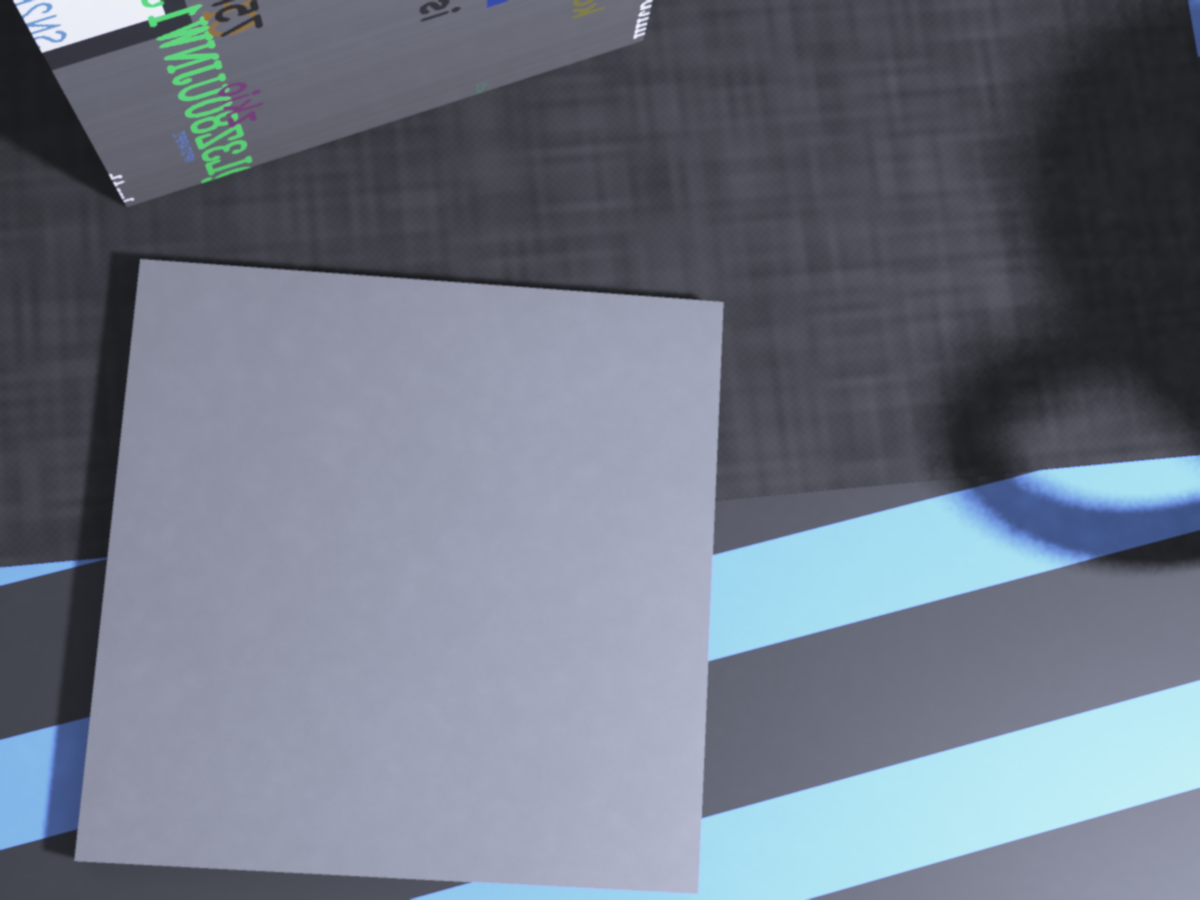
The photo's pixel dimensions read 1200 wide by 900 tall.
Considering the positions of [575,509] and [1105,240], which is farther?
[1105,240]

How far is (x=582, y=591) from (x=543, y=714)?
21 millimetres

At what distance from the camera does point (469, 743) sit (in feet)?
0.959

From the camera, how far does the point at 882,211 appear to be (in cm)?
32.2

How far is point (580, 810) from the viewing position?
0.292m

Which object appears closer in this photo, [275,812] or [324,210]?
[275,812]

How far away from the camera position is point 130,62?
0.853 ft

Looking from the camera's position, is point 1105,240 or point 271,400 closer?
point 271,400

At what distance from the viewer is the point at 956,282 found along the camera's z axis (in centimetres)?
32.0

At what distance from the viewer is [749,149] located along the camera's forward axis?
1.057ft

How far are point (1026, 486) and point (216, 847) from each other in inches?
5.81

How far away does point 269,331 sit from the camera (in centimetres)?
30.3

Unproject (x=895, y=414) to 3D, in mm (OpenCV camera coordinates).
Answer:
(51, -6, 315)

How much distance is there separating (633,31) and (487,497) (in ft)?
0.283

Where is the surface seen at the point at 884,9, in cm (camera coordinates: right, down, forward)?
(5.1, -8.0, 32.9)

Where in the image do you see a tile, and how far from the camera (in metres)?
(407, 582), 0.297 metres

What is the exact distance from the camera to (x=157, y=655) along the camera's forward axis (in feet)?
0.956

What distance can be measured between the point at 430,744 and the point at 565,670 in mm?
25
